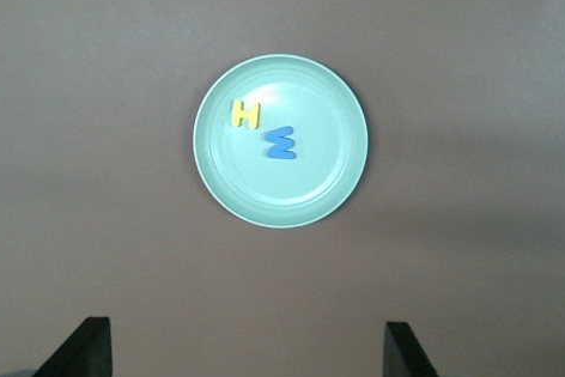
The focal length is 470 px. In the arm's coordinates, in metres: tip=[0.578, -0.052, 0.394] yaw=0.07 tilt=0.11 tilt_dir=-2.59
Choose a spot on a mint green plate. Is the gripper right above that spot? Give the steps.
Mint green plate: at (280, 170)
Spot straight below the gripper: (300, 175)
Offset right in the picture ≈ -0.024 m
Offset up in the picture ≈ 0.007 m
Picture right, in the arm's axes = (cos(yaw), sin(yaw)) = (cos(0.07), sin(0.07)) = (0.998, 0.070)
Picture up, in the arm's axes = (-sin(yaw), cos(yaw)) = (-0.070, 0.998)
Move = offset right * picture right + offset up * picture up = -0.024 * (0.998, 0.070) + 0.007 * (-0.070, 0.998) = (-0.024, 0.005) m
Target = tip + move = (0.578, -0.052) + (-0.024, 0.005) = (0.554, -0.047) m
Length of the move = sqrt((-0.024)^2 + 0.005^2) = 0.025 m
Lined up (within 0.02 m)? 0.025 >= 0.02, so no
